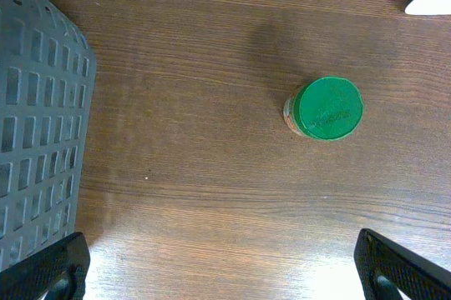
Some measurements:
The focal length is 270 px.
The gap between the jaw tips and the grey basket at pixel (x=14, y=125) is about 21.3 cm.
